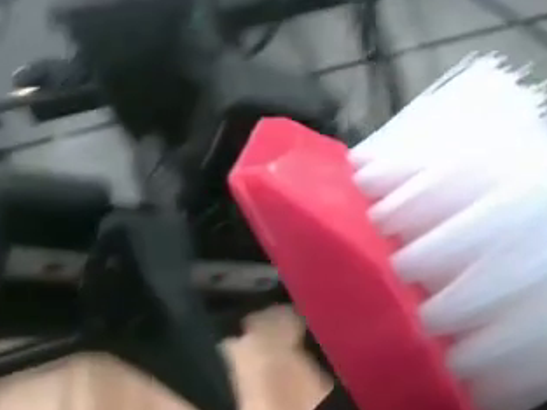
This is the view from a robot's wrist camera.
Q: How far back from the lens is the surface at (436, 262)?
A: Depth: 6.9 centimeters.
Q: How far is the surface at (74, 194) from me, looking through this camera?
A: Close to 25.9 centimeters.
Q: Is the surface at (479, 375) less than 5 centimeters out from the lens? (yes/no)
A: no
